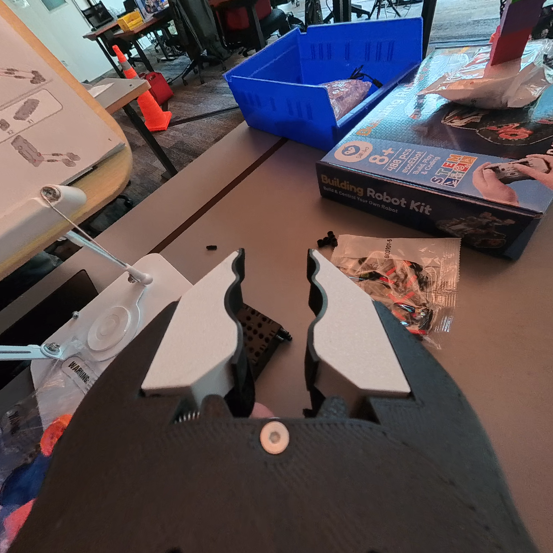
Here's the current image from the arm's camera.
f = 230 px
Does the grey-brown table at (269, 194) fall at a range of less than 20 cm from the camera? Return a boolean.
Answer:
False
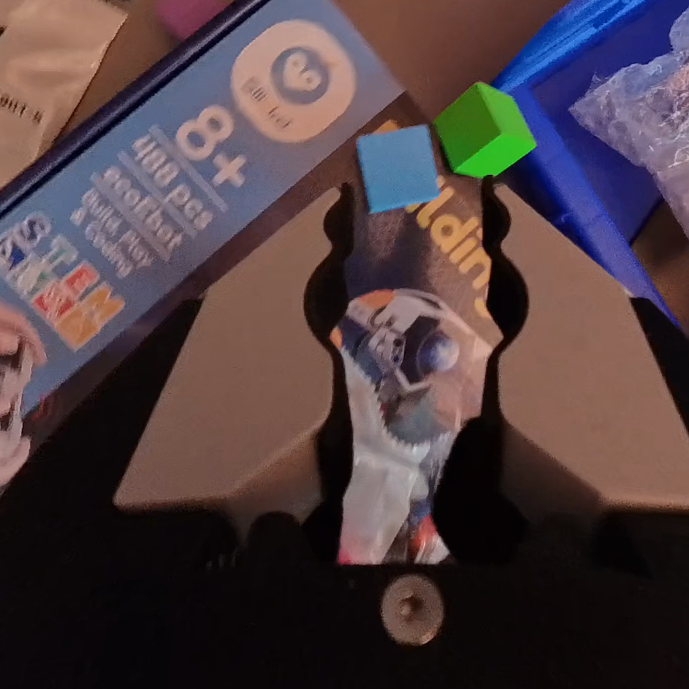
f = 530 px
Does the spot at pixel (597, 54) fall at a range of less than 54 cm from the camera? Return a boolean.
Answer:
True
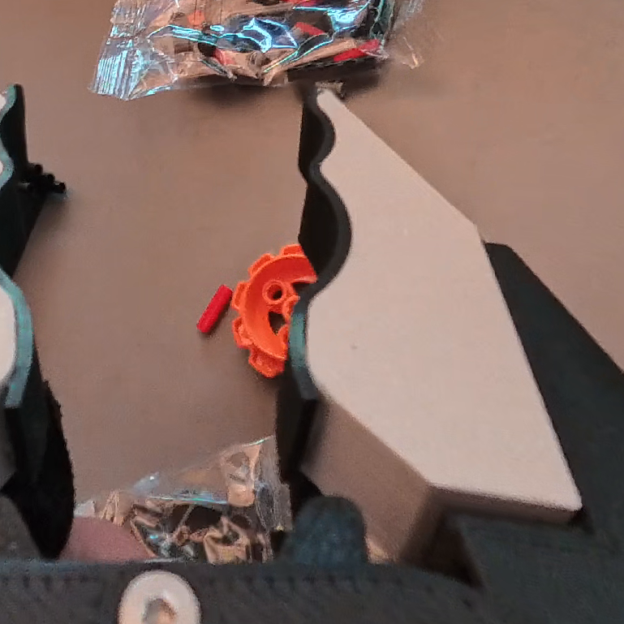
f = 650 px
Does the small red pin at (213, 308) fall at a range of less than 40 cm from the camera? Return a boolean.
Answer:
True
